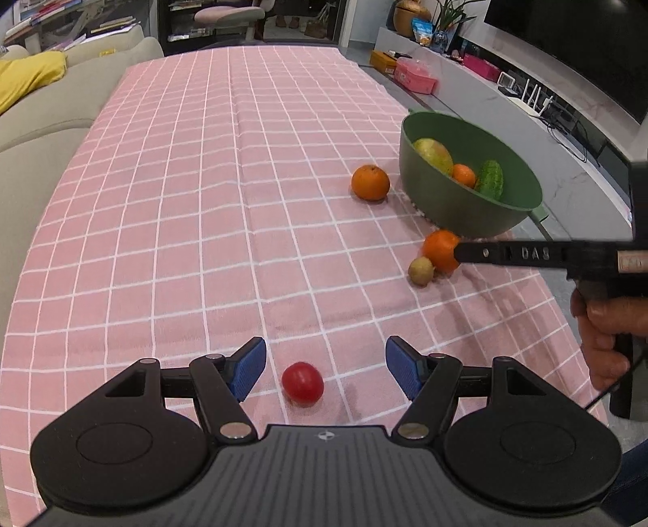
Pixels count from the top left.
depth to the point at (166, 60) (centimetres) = 63.0
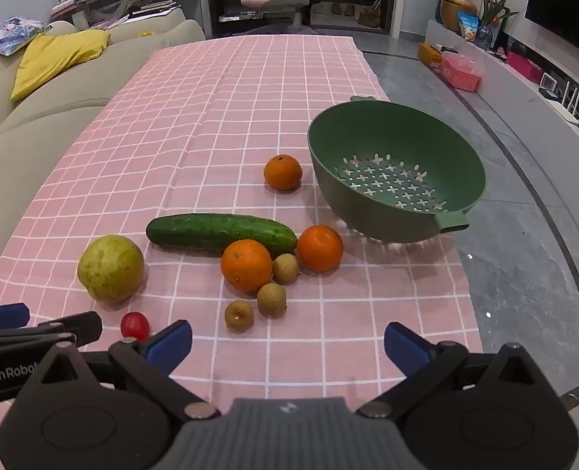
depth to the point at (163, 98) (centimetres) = 54.9
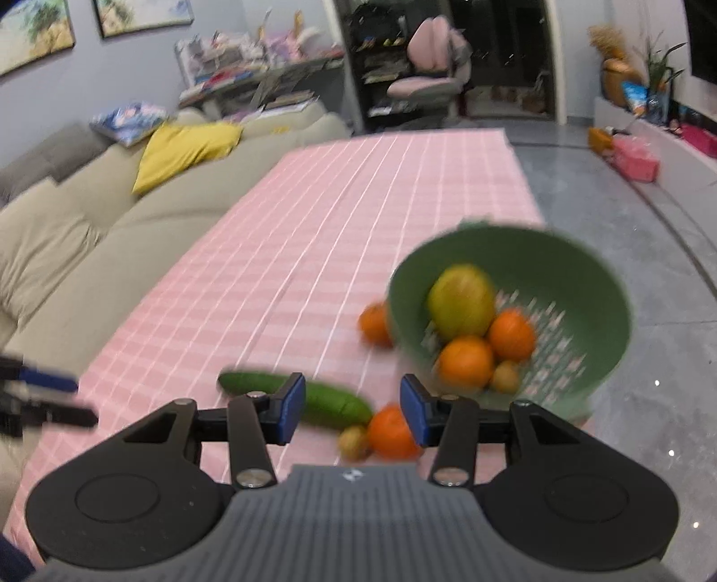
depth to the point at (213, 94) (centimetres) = 157.9
